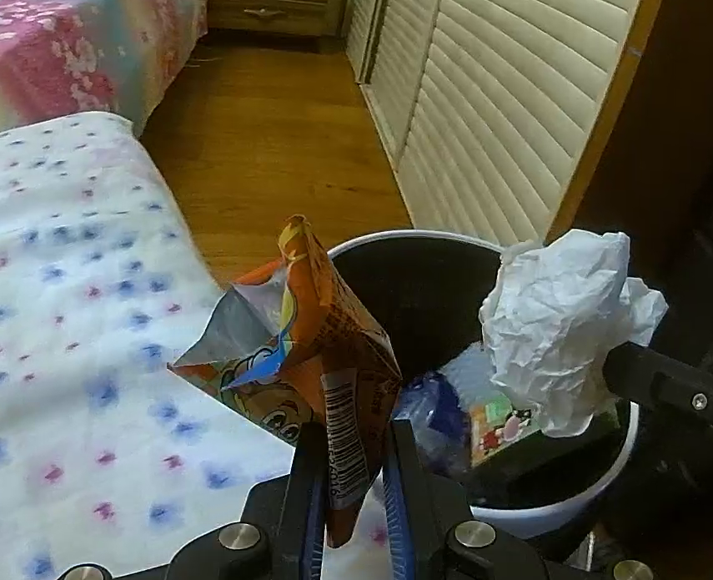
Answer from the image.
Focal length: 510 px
### Please report the distance between the lens and the surface at x=55, y=370. Give it in centimeters.
17.7

### What's the distance between the surface at x=291, y=383 and the surface at x=160, y=413? Give it in centimeters.
10.5

### Is the camera more than 20 centimeters away from the surface at x=425, y=530? (yes/no)
No

### The surface at x=44, y=145 or the surface at x=160, y=413: which one is farther away from the camera?
surface at x=44, y=145

